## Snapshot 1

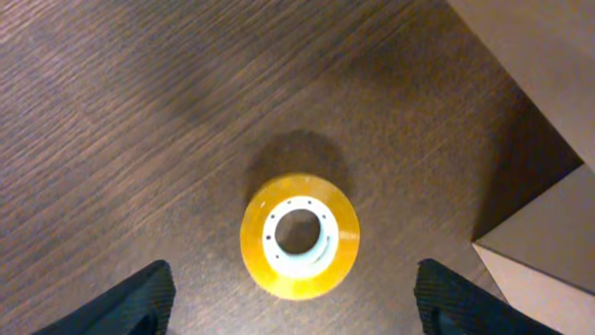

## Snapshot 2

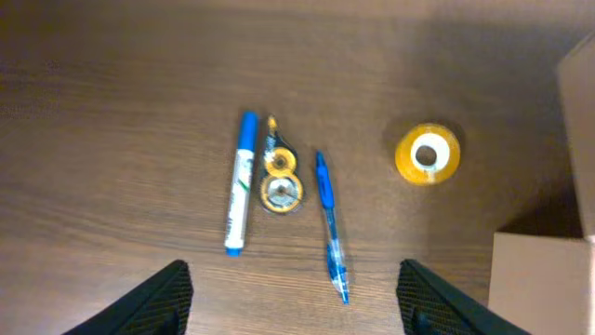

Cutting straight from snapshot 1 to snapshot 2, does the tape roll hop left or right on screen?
Right.
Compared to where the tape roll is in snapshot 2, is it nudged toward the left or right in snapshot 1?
Left.
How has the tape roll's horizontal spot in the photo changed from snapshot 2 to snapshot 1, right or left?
Left.
